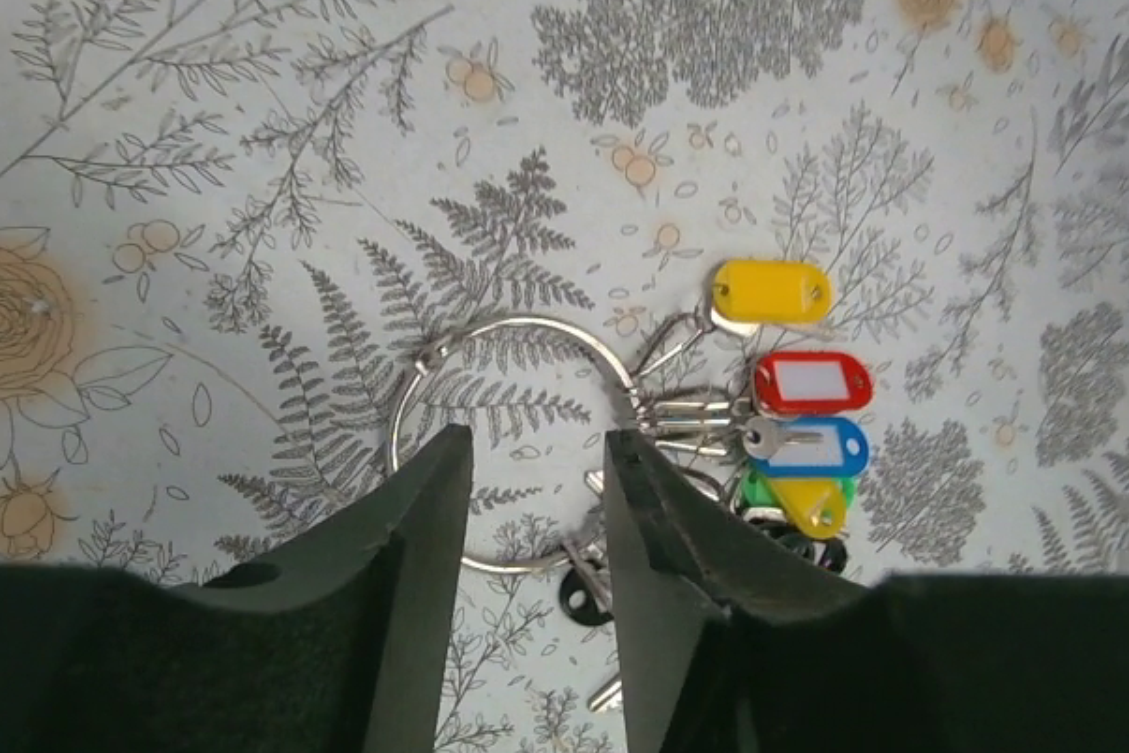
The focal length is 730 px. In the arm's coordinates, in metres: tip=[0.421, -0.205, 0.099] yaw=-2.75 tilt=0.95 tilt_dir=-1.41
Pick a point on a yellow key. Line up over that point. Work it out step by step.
Yellow key: pixel (753, 291)
Where the gripper would land: (457, 420)
Offset right in the image ≈ 0.101 m
Offset up in the image ≈ 0.043 m
Image right, in the arm's axes = (cos(yaw), sin(yaw)) = (cos(-2.75), sin(-2.75)) = (-0.924, -0.382)
Image up, in the arm's axes = (-sin(yaw), cos(yaw)) = (0.382, -0.924)
Move = offset right × image right + offset up × image up = 0.101 × (-0.924, -0.382) + 0.043 × (0.382, -0.924) = (-0.077, -0.078) m
Target = tip + move = (0.421, -0.205) + (-0.077, -0.078) = (0.344, -0.283) m
Length of the move = √((-0.077)² + (-0.078)²) = 0.110 m
Lined up to begin with (within 0.02 m)? 0.110 ≥ 0.02, so no
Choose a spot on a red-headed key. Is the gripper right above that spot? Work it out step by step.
Red-headed key: pixel (794, 381)
Where the gripper would land: (457, 420)
Offset right in the image ≈ 0.118 m
Offset up in the image ≈ 0.012 m
Image right, in the arm's axes = (cos(yaw), sin(yaw)) = (cos(-2.75), sin(-2.75)) = (-0.924, -0.382)
Image up, in the arm's axes = (-sin(yaw), cos(yaw)) = (0.382, -0.924)
Move = offset right × image right + offset up × image up = 0.118 × (-0.924, -0.382) + 0.012 × (0.382, -0.924) = (-0.104, -0.056) m
Target = tip + move = (0.421, -0.205) + (-0.104, -0.056) = (0.317, -0.261) m
Length of the move = √((-0.104)² + (-0.056)²) = 0.118 m
Lined up (within 0.02 m)? 0.118 ≥ 0.02, so no
